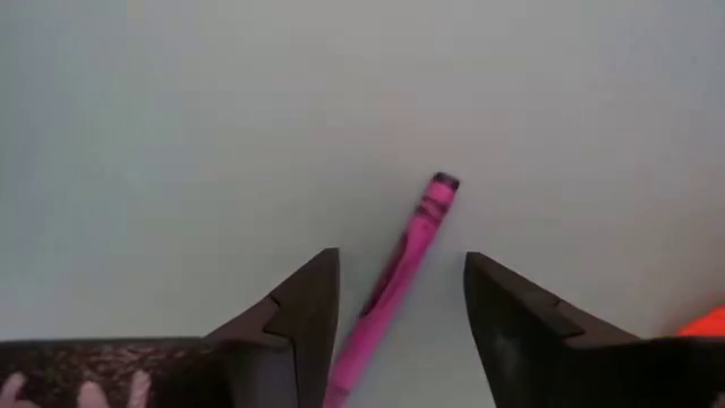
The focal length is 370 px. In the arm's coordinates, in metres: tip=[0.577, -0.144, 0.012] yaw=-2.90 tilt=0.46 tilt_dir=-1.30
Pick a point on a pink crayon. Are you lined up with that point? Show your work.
Pink crayon: pixel (404, 261)
Spot straight below the gripper: (404, 270)
Gap right in the picture ≈ 0.001 m
Gap up in the picture ≈ 0.003 m
Picture right, in the arm's axes = (cos(yaw), sin(yaw)) = (cos(-2.90), sin(-2.90)) = (-0.971, -0.239)
Picture up, in the arm's axes = (-sin(yaw), cos(yaw)) = (0.239, -0.971)
Move = gap right × picture right + gap up × picture up = 0.001 × (-0.971, -0.239) + 0.003 × (0.239, -0.971) = (0.000, -0.003) m
New position = tip + move = (0.577, -0.144) + (0.000, -0.003) = (0.577, -0.147) m
Length of the move = √(0.000² + (-0.003)²) = 0.003 m
Lined up (within 0.02 m)? 0.003 < 0.02, so yes
